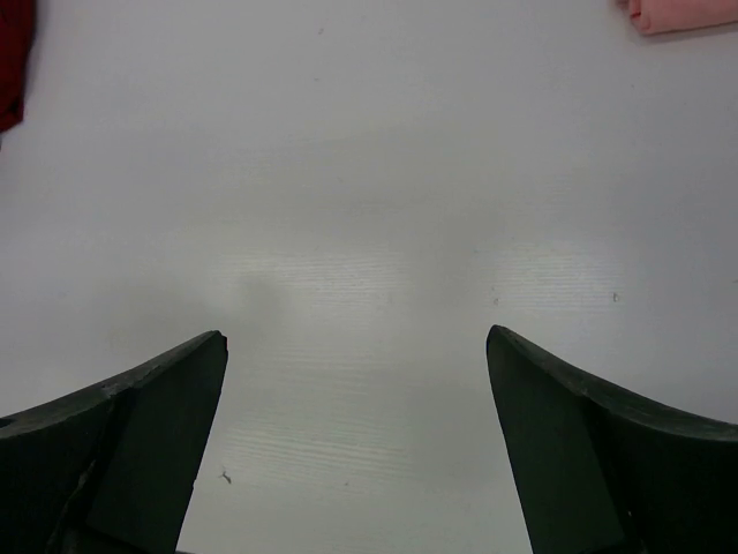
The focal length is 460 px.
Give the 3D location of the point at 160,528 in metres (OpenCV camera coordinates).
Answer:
(-0.049, 0.057, 0.104)

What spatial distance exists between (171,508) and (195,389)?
0.096ft

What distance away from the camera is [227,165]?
45.0 centimetres

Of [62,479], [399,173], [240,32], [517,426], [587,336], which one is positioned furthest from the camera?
[240,32]

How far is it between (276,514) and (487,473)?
0.188 metres

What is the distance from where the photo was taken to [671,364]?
34.0cm

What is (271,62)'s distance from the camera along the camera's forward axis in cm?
45.1

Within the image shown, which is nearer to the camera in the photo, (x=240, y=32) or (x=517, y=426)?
(x=517, y=426)

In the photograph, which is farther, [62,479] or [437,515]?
[437,515]

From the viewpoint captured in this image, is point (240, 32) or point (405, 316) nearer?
point (405, 316)

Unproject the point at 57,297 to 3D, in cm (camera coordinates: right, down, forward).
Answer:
(-33.7, 1.8, 48.4)

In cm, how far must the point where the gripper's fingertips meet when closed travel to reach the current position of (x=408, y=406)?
25.2

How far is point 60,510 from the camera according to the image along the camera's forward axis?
0.234 ft

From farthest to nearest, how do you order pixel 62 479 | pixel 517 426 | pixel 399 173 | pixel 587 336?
pixel 399 173 → pixel 587 336 → pixel 517 426 → pixel 62 479

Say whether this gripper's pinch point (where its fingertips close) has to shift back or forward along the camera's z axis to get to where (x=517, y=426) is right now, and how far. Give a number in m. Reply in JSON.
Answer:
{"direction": "back", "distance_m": 0.027}

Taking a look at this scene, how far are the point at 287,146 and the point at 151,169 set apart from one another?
153 mm

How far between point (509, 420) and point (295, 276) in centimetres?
31.4

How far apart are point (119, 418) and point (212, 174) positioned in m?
0.404

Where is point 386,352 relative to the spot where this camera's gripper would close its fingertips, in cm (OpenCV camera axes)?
(1.9, 4.3, 24.3)

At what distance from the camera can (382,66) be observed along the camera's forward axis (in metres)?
0.422

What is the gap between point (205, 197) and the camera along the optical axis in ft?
1.482

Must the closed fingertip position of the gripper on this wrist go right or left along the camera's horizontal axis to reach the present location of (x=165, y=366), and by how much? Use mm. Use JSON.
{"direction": "left", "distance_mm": 44}

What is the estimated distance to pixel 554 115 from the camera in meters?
0.380

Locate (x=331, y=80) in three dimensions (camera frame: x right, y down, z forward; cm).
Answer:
(-3.8, -19.0, 43.2)

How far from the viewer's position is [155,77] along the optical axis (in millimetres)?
483

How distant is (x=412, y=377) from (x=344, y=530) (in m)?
0.142

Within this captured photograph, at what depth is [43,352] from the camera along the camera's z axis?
48.1 cm
